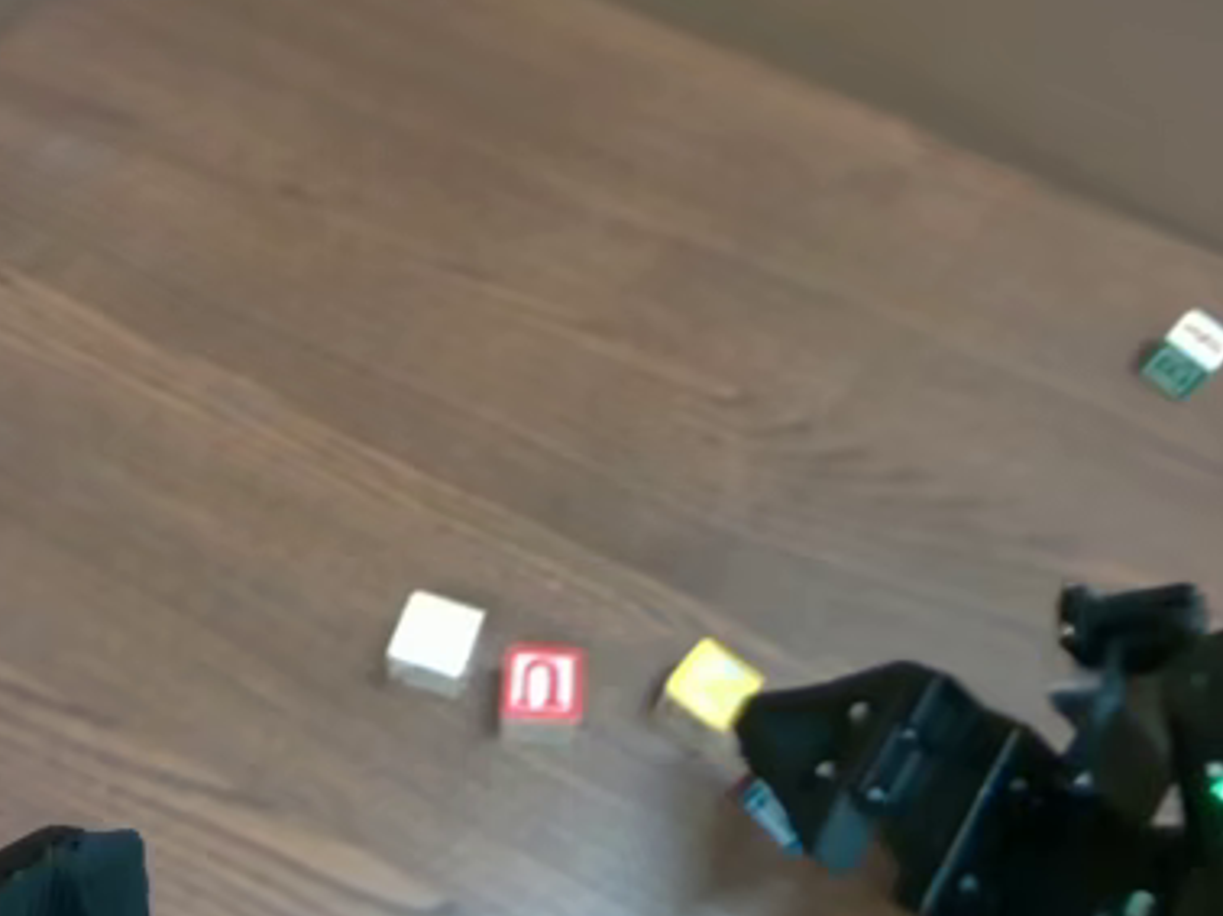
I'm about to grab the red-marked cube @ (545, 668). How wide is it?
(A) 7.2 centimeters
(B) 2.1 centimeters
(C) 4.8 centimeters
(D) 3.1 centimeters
(D) 3.1 centimeters
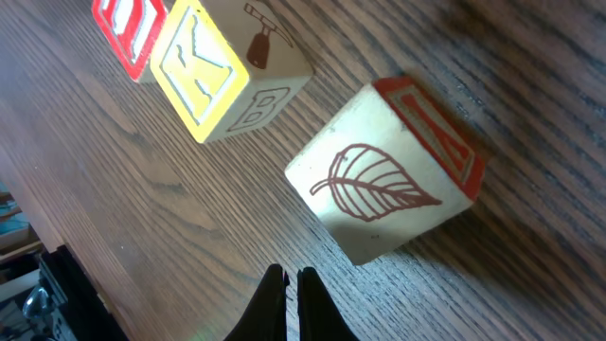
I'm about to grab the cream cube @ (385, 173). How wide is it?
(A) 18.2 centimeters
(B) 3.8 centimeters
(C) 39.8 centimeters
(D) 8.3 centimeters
(B) 3.8 centimeters
